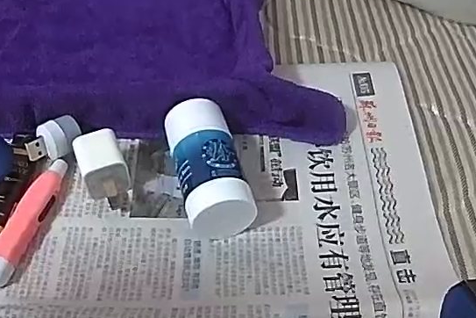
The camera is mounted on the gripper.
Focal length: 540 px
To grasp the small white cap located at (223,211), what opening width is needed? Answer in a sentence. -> That'd be about 3.4cm.
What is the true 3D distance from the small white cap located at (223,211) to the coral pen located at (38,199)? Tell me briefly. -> Close to 10.8cm.
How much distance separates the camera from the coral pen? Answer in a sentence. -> I'd say 29.5cm.
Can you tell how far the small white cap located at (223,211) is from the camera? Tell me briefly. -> 27.1cm from the camera.
